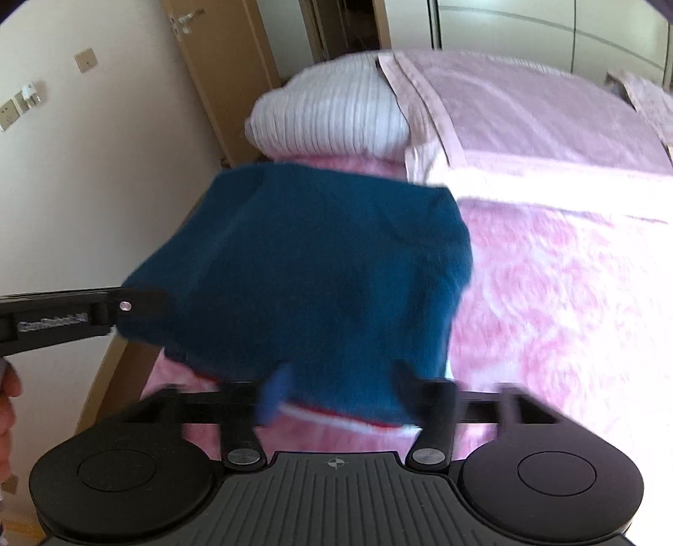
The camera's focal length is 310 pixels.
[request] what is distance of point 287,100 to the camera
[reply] Maybe 0.575 metres.
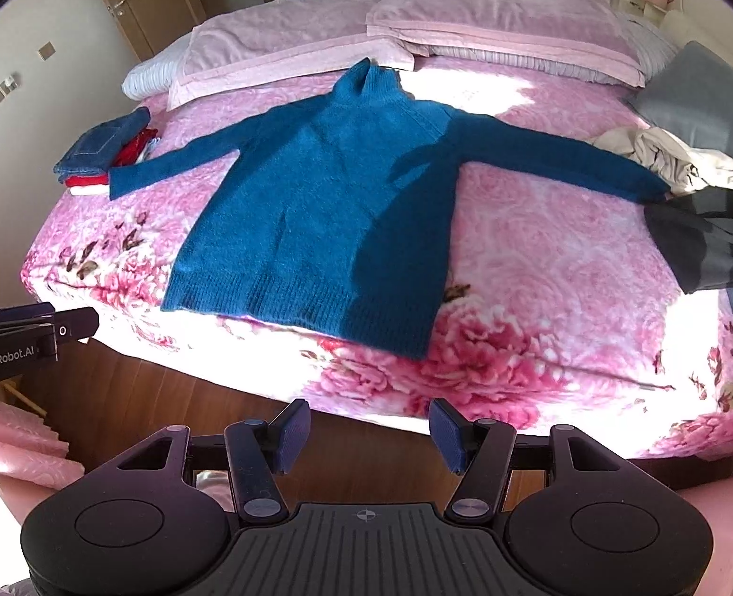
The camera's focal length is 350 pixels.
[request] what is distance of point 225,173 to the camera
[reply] Maybe 0.672 metres.
